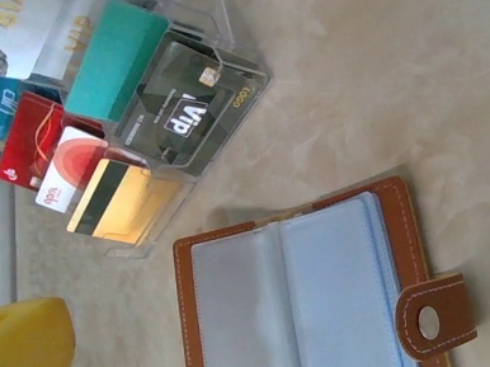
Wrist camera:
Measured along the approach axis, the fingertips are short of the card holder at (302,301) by 4.2 inches.
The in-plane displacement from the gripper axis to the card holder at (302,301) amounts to 0.2 inches to the left and 3.9 inches down.
